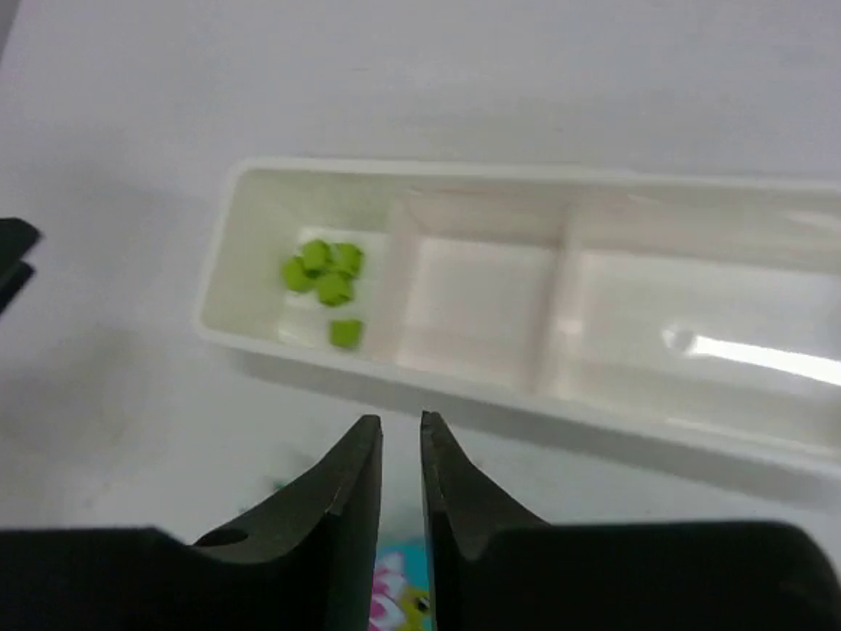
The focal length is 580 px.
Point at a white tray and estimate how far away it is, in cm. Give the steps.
Pixel: (700, 311)
Edges: (537, 411), (555, 168)
Apparent size = sqrt((555 - 537)^2 + (411 - 168)^2) = 244 px
Physical size ≈ 9.7 cm
Depth = focal length * physical size / apparent size = 580 * 9.7 / 244 = 23.1 cm
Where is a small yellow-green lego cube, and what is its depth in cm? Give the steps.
Pixel: (297, 281)
Edges: (287, 262), (305, 292)
Apparent size = sqrt((305 - 287)^2 + (292 - 262)^2) = 35 px
Physical size ≈ 2.0 cm
Depth = focal length * physical size / apparent size = 580 * 2.0 / 35 = 33.1 cm
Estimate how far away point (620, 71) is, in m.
0.290
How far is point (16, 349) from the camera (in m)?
0.437
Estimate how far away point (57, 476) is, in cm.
39.5
